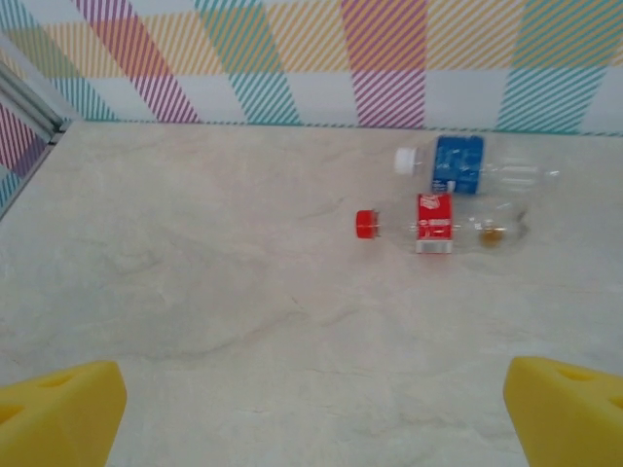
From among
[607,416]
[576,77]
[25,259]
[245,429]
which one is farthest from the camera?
[25,259]

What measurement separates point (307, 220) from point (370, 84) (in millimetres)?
186

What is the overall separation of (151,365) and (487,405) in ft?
1.103

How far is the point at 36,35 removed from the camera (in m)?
0.553

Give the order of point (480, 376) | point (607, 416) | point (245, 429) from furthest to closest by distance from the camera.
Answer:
1. point (245, 429)
2. point (480, 376)
3. point (607, 416)

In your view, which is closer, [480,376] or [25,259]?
[480,376]

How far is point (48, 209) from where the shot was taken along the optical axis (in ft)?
1.917

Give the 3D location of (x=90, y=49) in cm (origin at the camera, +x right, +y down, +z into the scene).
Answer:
(-31.3, -26.9, 54.7)

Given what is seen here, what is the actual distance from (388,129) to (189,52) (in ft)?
0.930

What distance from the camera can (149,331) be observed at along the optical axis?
0.436 meters

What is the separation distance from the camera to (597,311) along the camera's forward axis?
34.0 centimetres

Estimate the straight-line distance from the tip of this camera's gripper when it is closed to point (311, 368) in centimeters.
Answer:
29.7

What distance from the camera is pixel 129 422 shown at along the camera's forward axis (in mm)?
386

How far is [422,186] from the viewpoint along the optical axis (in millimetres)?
448

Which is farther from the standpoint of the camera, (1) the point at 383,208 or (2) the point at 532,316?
(1) the point at 383,208

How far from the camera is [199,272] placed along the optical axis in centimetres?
46.1

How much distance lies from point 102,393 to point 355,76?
1.499ft

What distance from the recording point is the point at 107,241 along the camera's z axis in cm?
52.1

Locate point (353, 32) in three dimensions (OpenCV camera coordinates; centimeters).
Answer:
(5.2, -22.2, 41.8)

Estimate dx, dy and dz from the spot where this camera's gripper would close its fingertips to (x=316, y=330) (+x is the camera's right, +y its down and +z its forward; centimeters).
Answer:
(0.9, 6.3, 29.9)

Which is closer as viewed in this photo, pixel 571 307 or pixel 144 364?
pixel 571 307

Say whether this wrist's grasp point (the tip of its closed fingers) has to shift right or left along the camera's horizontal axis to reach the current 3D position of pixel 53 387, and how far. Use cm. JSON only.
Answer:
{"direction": "left", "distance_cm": 5.2}

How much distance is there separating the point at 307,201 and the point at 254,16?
0.221m

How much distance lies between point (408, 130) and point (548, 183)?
0.570ft

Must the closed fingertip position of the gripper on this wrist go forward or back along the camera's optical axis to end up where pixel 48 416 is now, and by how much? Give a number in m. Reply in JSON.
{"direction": "back", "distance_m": 0.025}

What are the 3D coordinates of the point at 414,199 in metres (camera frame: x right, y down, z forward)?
(0.124, -0.040, 0.441)

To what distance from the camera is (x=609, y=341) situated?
0.326 meters
